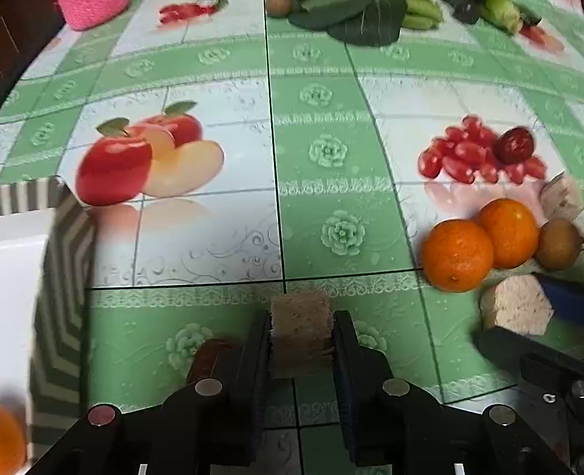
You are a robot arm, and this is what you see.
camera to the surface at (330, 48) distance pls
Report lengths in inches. 9.2in.
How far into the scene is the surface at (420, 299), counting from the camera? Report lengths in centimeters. 14.3cm.
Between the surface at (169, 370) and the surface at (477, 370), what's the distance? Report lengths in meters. 0.127m.
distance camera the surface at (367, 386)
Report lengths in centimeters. 8.1cm.
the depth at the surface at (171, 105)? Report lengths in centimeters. 20.3cm.
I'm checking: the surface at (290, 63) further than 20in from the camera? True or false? False.
